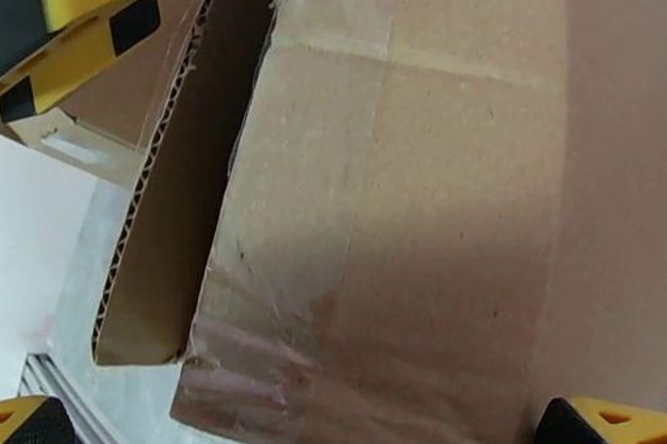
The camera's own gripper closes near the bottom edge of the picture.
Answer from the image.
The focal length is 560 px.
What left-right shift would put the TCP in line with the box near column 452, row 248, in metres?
Right by 0.027 m
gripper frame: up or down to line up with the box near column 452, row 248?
Up
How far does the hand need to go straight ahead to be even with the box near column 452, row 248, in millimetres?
~27 mm
